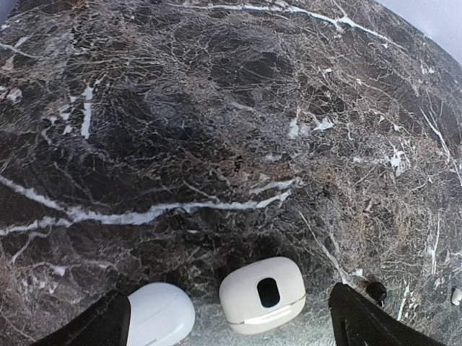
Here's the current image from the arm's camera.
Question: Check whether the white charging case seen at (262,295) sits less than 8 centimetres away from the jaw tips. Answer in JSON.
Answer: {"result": true}

